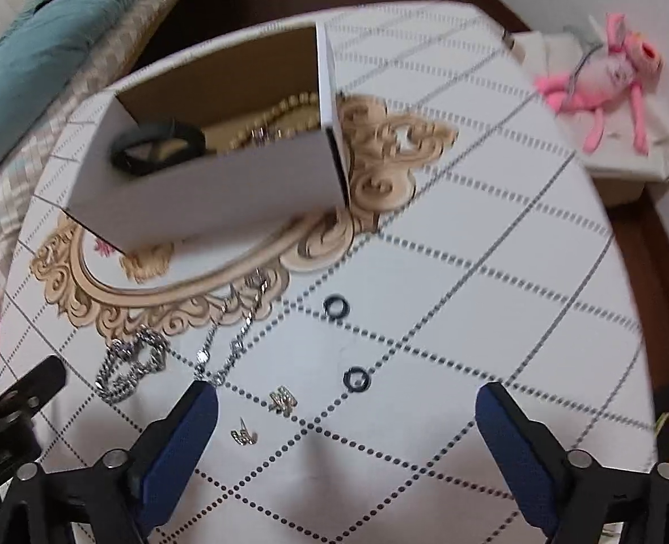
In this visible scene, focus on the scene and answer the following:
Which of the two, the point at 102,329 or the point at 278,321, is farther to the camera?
the point at 102,329

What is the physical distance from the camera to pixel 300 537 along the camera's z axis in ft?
0.478

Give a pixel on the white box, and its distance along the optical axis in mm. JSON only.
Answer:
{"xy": [214, 187], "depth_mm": 181}

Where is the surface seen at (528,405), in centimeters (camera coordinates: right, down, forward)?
(10.1, 6.9, 15.3)

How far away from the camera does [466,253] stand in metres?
0.191

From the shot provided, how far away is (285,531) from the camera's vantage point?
0.485 feet

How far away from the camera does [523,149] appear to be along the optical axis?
0.211m

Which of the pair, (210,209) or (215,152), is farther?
(215,152)

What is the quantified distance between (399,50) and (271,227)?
21.1 cm

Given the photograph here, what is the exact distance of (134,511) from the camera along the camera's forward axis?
56 mm

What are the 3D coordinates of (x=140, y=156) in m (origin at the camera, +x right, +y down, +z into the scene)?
(-0.167, -0.101, 0.257)

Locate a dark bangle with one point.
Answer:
(157, 151)

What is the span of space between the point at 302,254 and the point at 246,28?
144.3 centimetres

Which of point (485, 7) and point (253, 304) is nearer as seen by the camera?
point (253, 304)

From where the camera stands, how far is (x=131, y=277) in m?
0.226

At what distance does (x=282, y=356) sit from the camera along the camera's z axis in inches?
7.33

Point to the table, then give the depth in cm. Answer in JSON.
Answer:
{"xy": [462, 244], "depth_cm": 19.3}

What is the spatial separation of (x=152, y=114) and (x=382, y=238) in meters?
0.219

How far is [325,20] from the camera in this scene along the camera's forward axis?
0.319 metres

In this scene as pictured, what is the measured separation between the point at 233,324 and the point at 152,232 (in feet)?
0.285
